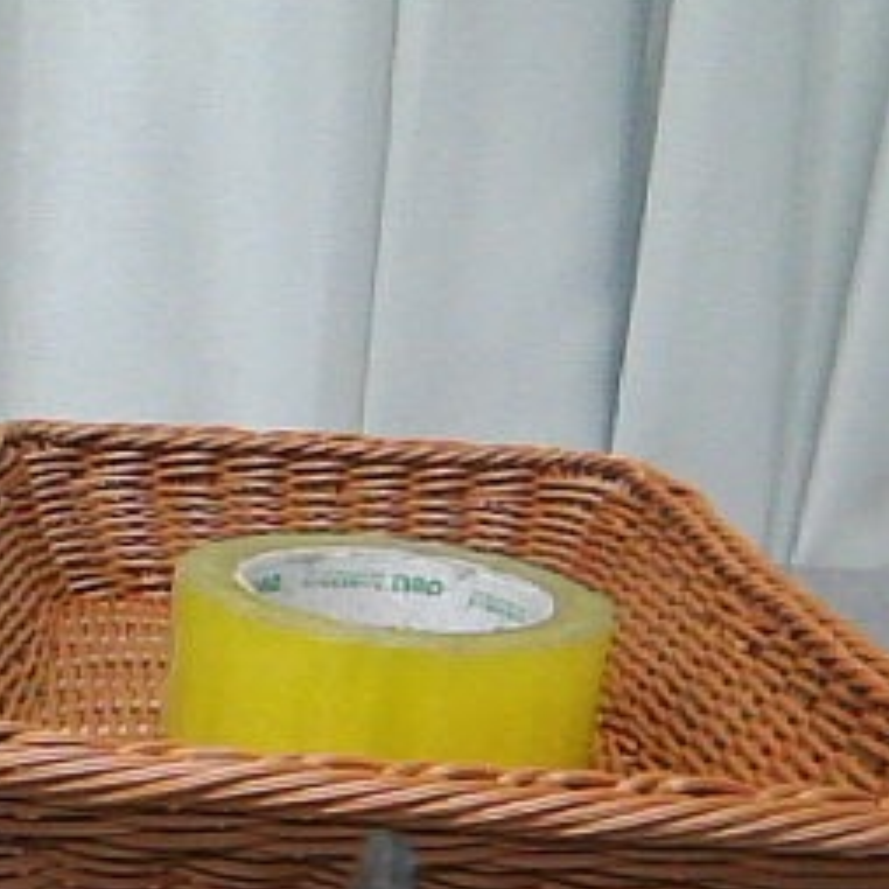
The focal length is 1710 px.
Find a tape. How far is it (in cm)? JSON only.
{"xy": [316, 638], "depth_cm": 38.3}
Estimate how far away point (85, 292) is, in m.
0.759
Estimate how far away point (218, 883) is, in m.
0.313
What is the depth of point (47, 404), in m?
0.774
